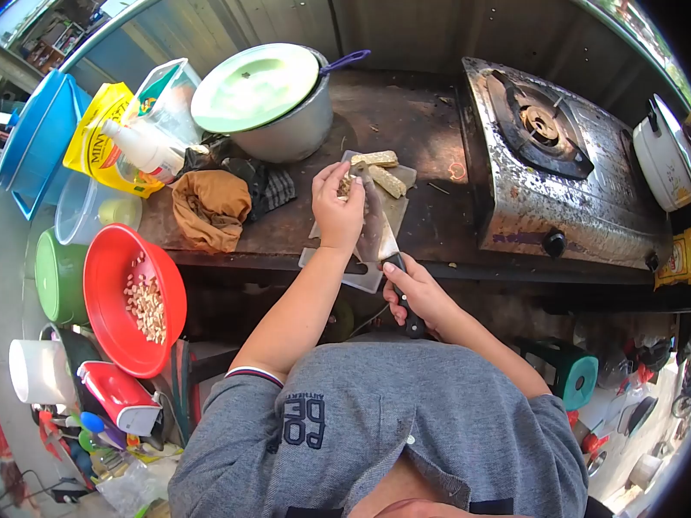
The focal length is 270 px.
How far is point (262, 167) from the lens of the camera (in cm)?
45.7

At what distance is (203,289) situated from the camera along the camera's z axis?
1179 mm

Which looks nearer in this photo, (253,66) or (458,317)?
(458,317)

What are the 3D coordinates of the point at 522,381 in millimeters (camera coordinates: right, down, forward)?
(249, 166, 278)

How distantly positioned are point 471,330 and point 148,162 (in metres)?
0.630

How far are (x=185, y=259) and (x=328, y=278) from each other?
34.8 cm

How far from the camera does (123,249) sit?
0.487 meters

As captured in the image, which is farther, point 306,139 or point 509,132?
point 306,139

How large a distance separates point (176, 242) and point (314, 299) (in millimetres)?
380

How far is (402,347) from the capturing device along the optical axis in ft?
0.939

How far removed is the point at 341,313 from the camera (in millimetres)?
1102

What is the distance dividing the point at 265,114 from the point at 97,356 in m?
0.926

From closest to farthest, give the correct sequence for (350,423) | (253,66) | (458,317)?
1. (350,423)
2. (458,317)
3. (253,66)

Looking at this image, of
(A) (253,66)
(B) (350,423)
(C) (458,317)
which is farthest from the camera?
(A) (253,66)

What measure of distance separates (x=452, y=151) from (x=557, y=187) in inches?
8.74

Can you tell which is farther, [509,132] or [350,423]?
[509,132]

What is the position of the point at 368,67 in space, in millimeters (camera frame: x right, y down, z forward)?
(68, -475, 532)

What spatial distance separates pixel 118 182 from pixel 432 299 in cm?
66.6

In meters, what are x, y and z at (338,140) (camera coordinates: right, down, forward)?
(-0.011, -0.235, 0.493)

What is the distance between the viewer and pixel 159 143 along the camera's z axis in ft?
1.302

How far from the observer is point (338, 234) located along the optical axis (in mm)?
353

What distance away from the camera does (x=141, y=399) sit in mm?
379

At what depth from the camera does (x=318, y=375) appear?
9.19 inches
